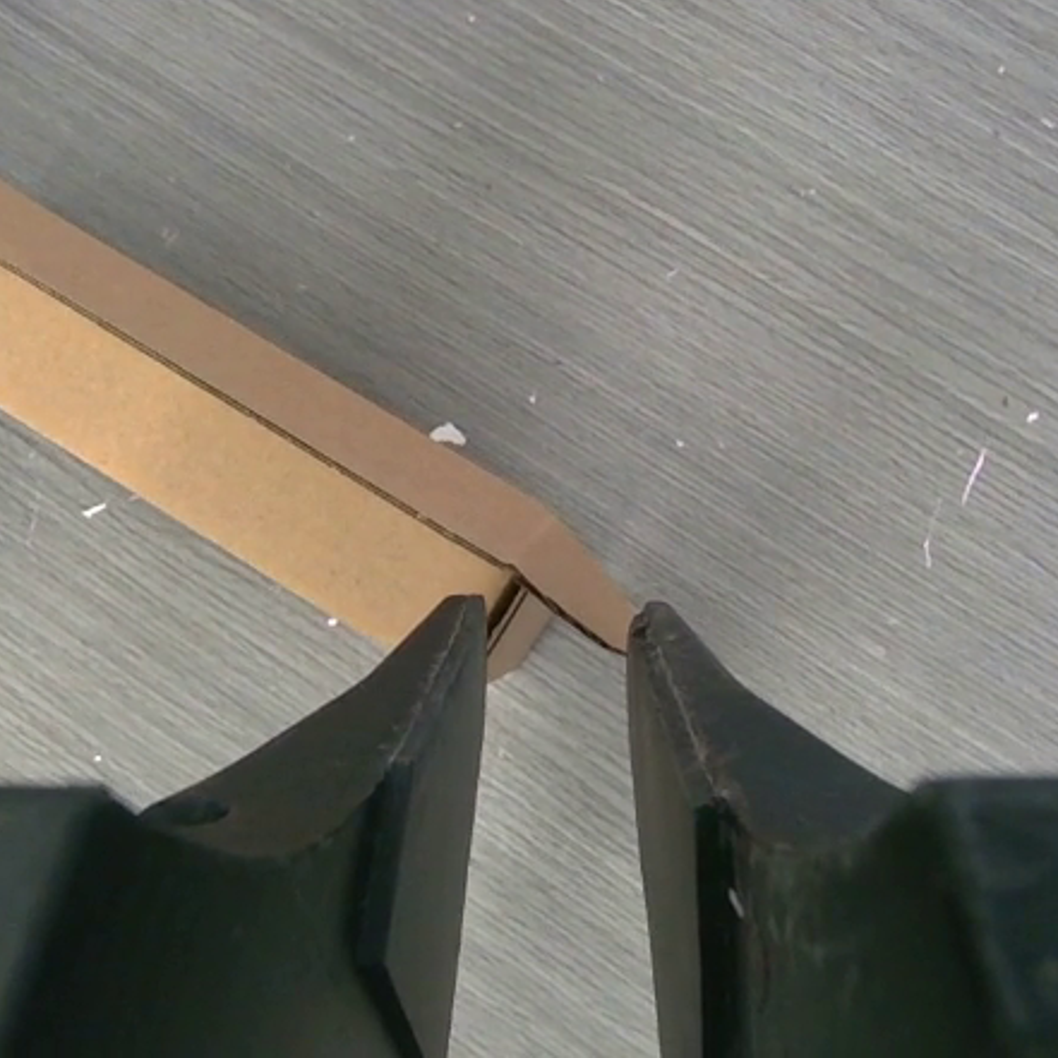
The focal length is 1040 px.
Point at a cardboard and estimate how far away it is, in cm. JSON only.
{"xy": [289, 471], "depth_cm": 16.5}
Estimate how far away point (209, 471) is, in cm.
16.8
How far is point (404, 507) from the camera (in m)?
0.167
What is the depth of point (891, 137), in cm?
31.3
